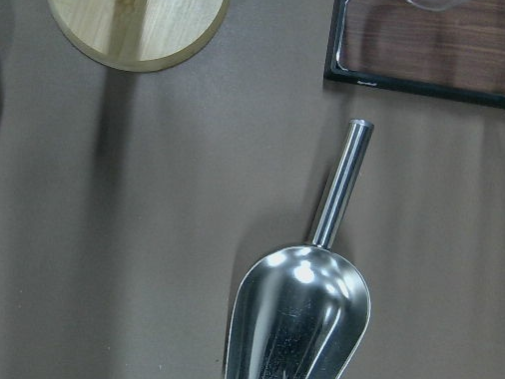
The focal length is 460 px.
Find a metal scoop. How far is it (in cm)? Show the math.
Location: (299, 345)
Endpoints: (275, 250), (371, 307)
Size in pixels = √((371 − 275)² + (307 − 250)²) = 112 px
Physical size ≈ 8.0 cm
Distance from the camera = focal length × physical size ÷ size in pixels = 460 × 8.0 ÷ 112 = 32.9 cm
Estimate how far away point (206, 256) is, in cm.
37.1
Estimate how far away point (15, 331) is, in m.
0.365
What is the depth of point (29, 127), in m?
0.370
